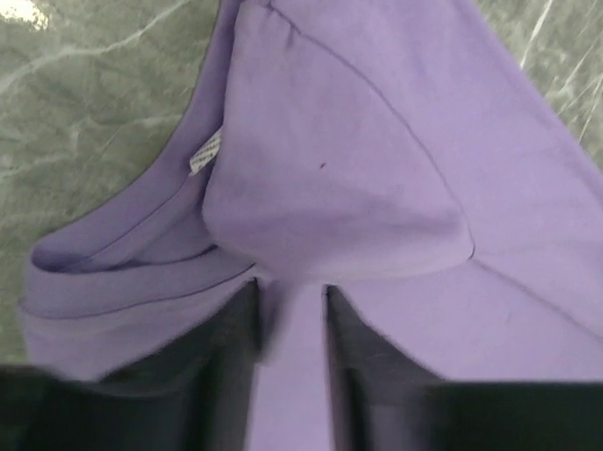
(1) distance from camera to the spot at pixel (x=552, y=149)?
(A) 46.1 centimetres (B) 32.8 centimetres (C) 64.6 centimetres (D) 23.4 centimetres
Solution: B
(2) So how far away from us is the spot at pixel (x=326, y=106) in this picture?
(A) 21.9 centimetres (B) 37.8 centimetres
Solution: A
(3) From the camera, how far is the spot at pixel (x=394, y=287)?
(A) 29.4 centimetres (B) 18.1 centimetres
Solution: A
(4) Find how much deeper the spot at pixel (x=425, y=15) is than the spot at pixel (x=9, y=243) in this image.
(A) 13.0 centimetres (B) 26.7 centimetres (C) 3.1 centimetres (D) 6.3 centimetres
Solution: D
